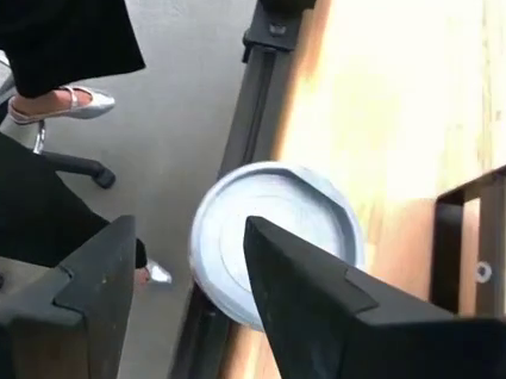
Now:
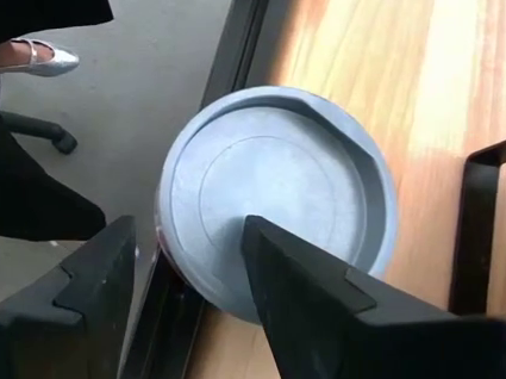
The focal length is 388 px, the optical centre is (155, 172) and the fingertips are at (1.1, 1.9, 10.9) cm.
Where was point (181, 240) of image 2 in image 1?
[209, 274]
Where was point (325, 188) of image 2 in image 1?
[313, 232]
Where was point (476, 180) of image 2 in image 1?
[446, 217]
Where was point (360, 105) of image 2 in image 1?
[347, 160]
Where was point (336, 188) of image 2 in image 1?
[321, 233]
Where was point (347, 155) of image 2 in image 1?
[327, 206]
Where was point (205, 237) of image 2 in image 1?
[227, 275]
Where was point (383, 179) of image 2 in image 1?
[354, 226]
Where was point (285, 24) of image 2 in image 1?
[284, 102]
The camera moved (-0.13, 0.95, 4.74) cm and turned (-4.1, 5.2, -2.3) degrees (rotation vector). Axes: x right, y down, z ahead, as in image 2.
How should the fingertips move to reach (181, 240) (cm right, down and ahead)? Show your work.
In image 1: (209, 274)
Lens distortion: small
With the camera's turn undone = (209, 274) rotated by (4.1, -5.2, 2.3) degrees = (169, 245)
Disparity in x = 169 - 181 = -12 px
Pixels from centre = 169 - 155 = 14 px
Depth = (focal length · move right - pixels from centre · move ahead) / disparity = (388 · (-0.13) - 14 · 4.74) / (-12) = (-50.44 - 66.36) / (-12) = -116.8 / (-12) = 9.7 cm
Right of the camera = (x - centre x) · depth / focal length = (181 - 155) · 9.7 / 388 = 0.7 cm
Down from the camera = (y - centre y) · depth / focal length = (240 - 172) · 9.7 / 388 = 1.7 cm
Offset = (right, down, depth) - fingertips = (0.7, 1.7, 9.7) - (1.1, 1.9, 10.9) = (-0.4, -0.2, -1.2) cm
Would closing now pinch that exact spot? yes
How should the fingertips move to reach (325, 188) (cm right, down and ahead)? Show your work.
In image 1: (313, 232)
Lens distortion: small
With the camera's turn undone = (313, 232) rotated by (4.1, -5.2, 2.3) degrees = (270, 208)
Disparity in x = 270 - 325 = -55 px
Pixels from centre = 270 - 155 = 115 px
Depth = (focal length · move right - pixels from centre · move ahead) / disparity = (388 · (-0.13) - 115 · 4.74) / (-55) = (-50.44 - 545.1) / (-55) = -595.54 / (-55) = 10.8 cm
Right of the camera = (x - centre x) · depth / focal length = (325 - 155) · 10.8 / 388 = 4.7 cm
Down from the camera = (y - centre y) · depth / focal length = (188 - 172) · 10.8 / 388 = 0.4 cm
Offset = (right, down, depth) - fingertips = (4.7, 0.4, 10.8) - (1.1, 1.9, 10.9) = (3.6, -1.5, -0.1) cm
Would closing now pinch that exact spot? maybe
